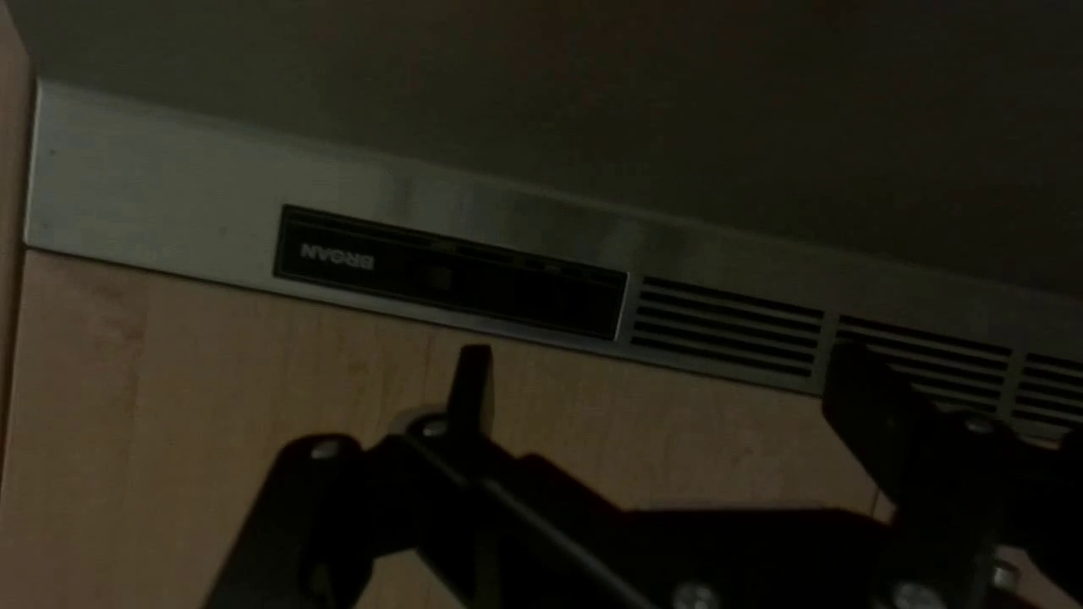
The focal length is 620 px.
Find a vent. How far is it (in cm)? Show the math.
Position in the image: (697, 322)
Opposite edges: (636, 310), (817, 346)
Size in pixels = sqrt((817 - 636)^2 + (346 - 310)^2) = 185 px
Actual size ≈ 8.1 cm
Depth = focal length * actual size / size in pixels = 620 * 8.1 / 185 = 27.1 cm
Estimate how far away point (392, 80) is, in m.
0.201
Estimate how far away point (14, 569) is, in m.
0.265
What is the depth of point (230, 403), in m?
0.261
